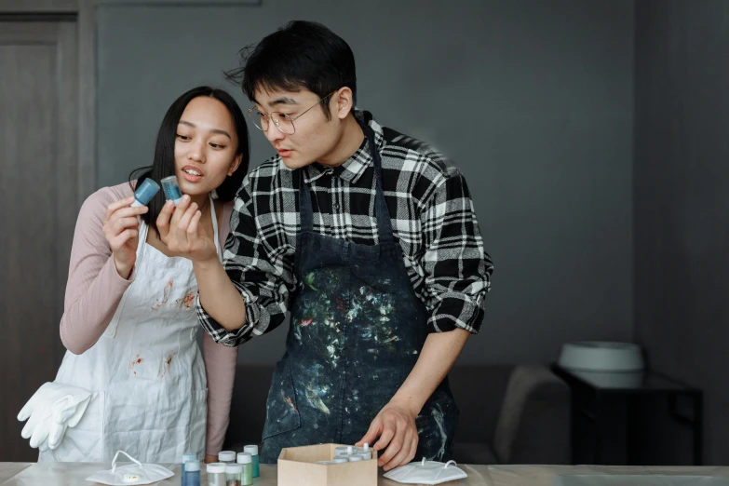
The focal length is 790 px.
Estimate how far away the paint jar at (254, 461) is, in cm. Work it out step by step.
Opposite edges: (250, 444), (253, 477)
Physical span: about 6.0 cm
Span in the image = sqrt((253 - 250)^2 + (477 - 444)^2) = 33 px
Distance from the camera = focal length * physical span / span in the image = 790 * 6.0 / 33 = 143.6 cm
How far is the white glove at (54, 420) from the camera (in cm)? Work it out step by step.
Opposite edges: (82, 388), (31, 447)
Physical span: about 18.6 cm
Span in the image = sqrt((82 - 31)^2 + (447 - 388)^2) = 78 px
Distance from the camera = focal length * physical span / span in the image = 790 * 18.6 / 78 = 188.4 cm
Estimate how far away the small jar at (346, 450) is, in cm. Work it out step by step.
Opposite edges: (334, 450), (356, 448)
Physical span: about 3.8 cm
Span in the image = sqrt((356 - 334)^2 + (450 - 448)^2) = 22 px
Distance from the camera = focal length * physical span / span in the image = 790 * 3.8 / 22 = 136.5 cm
